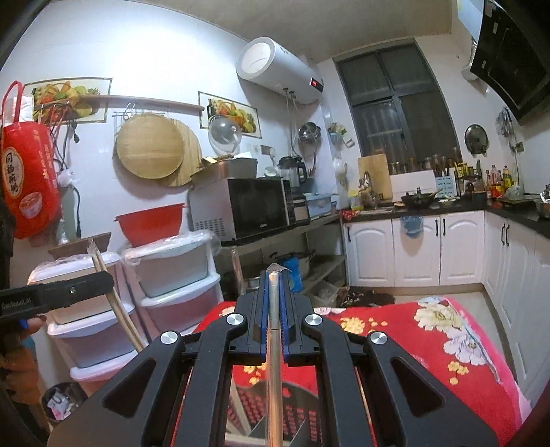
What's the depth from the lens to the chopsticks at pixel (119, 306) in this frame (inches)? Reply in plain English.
Depth: 5.1 inches.
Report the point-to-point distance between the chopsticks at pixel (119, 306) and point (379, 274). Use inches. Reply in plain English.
Around 71.9 inches, point to point.
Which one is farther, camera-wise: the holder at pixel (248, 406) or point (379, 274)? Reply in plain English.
Point (379, 274), I'd say.
